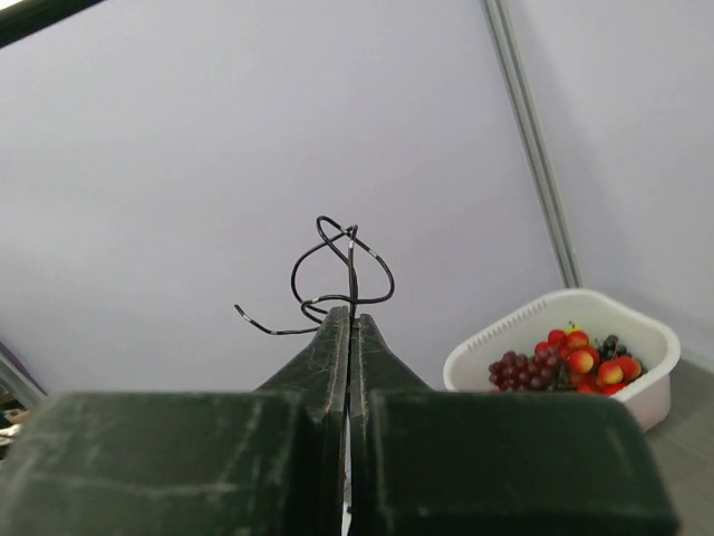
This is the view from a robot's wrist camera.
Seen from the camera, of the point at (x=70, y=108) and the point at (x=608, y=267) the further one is the point at (x=608, y=267).
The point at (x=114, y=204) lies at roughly seventy centimetres from the camera.
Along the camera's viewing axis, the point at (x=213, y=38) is sixty-eight centimetres out.
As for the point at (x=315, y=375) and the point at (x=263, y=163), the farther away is the point at (x=263, y=163).
